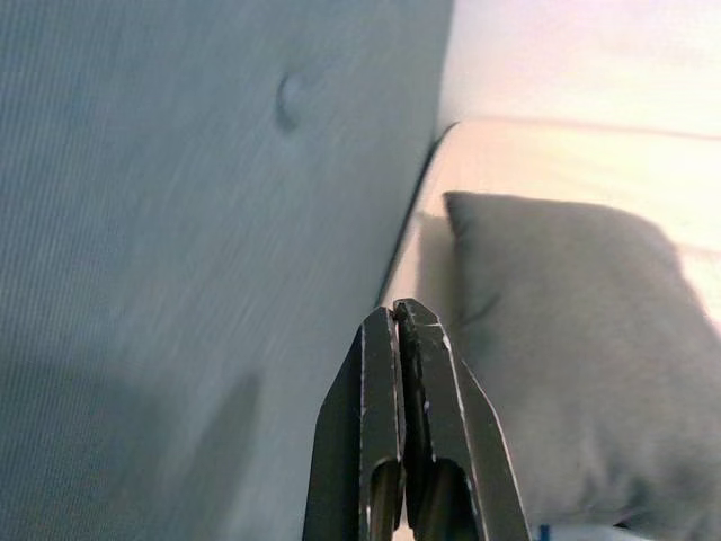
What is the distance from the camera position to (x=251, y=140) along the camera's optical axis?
161 mm

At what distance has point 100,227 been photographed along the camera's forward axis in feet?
0.345

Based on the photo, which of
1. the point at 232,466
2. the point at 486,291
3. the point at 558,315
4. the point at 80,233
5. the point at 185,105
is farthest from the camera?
the point at 486,291

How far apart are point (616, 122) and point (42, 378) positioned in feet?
3.125

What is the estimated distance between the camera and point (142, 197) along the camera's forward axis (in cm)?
11.6

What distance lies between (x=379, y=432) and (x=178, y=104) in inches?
3.95

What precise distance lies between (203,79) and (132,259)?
0.054m

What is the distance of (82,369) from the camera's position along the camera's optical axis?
0.359 feet

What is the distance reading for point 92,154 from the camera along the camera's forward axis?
0.323ft

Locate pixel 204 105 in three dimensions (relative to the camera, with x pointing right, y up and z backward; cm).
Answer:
(-4.6, 4.8, -13.2)

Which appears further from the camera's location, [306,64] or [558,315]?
[558,315]

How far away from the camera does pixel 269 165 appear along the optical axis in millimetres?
178

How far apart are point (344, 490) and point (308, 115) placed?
0.174 meters

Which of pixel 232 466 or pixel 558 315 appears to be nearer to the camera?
pixel 232 466

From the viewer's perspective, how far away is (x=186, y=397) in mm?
155

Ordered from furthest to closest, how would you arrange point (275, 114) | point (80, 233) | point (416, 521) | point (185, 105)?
point (275, 114) → point (185, 105) → point (80, 233) → point (416, 521)

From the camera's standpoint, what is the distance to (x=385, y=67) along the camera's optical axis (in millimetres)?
342

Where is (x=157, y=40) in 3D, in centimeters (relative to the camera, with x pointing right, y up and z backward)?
(-4.9, 5.5, -10.9)

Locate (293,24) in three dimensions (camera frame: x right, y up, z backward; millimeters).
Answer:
(-26, 94, -173)

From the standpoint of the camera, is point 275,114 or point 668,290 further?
point 668,290

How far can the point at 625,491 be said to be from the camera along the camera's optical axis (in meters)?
0.320

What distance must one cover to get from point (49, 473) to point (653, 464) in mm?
355

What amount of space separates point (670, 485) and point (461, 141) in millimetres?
630
